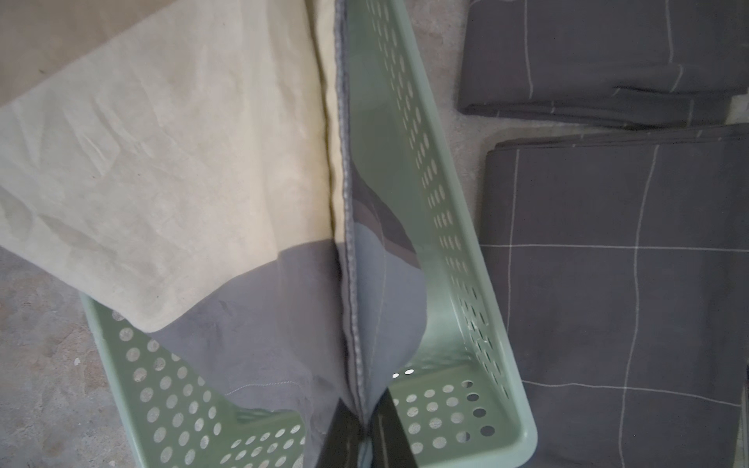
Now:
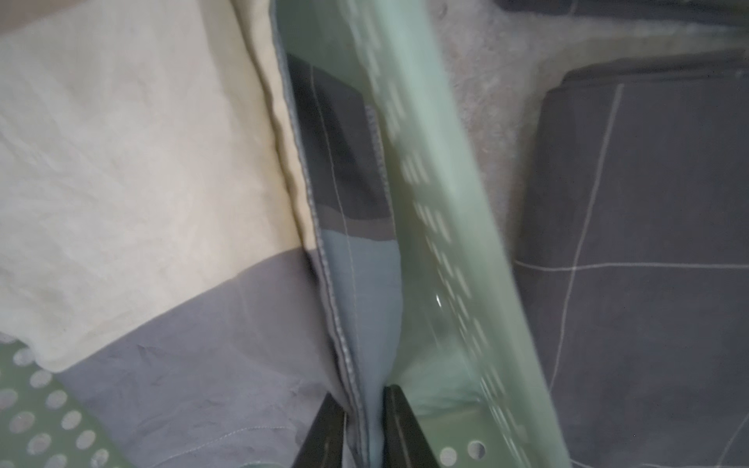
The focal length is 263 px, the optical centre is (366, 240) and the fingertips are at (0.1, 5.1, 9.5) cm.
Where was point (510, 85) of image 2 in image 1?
[470, 149]
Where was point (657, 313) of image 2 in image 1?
[565, 275]
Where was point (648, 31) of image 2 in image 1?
[539, 125]
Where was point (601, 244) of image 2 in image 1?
[524, 231]
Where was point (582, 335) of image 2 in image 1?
[521, 289]
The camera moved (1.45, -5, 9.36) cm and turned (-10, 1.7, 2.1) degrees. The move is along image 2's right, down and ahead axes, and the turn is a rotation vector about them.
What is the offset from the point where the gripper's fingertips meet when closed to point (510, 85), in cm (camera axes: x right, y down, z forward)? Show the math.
In image 1: (470, 149)
Lens distortion: small
Corrected for the turn = (470, 149) rotated by (10, -1.7, -2.1) degrees = (465, 91)
Disparity in x = 465 - 510 = -45 px
Pixels from centre = 465 - 366 = 99 px
Depth = (focal length · move right - pixels from centre · move ahead) / disparity = (263 · 1.45 - 99 · 9.36) / (-45) = (381.35 - 926.64) / (-45) = -545.29 / (-45) = 12.1 cm
Right of the camera ≈ 6.6 cm
Down from the camera ≈ -6.7 cm
From the fingertips = (right, down, depth) - fingertips = (6.6, -6.7, 12.1) - (0.1, 5.1, 9.5) = (6.5, -11.8, 2.6) cm
Between the fingers? no
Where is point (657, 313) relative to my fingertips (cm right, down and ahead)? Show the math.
In image 1: (565, 275)
Lens distortion: small
Corrected for the turn = (565, 275) rotated by (10, -1.7, -2.1) degrees = (552, 222)
Disparity in x = 552 - 657 = -105 px
Pixels from centre = 552 - 366 = 186 px
Depth = (focal length · move right - pixels from centre · move ahead) / disparity = (263 · 1.45 - 186 · 9.36) / (-105) = (381.35 - 1740.96) / (-105) = -1359.61 / (-105) = 12.9 cm
Right of the camera ≈ 14.4 cm
Down from the camera ≈ 3.3 cm
From the fingertips = (right, down, depth) - fingertips = (14.4, 3.3, 12.9) - (0.1, 5.1, 9.5) = (14.3, -1.8, 3.4) cm
Between the fingers? no
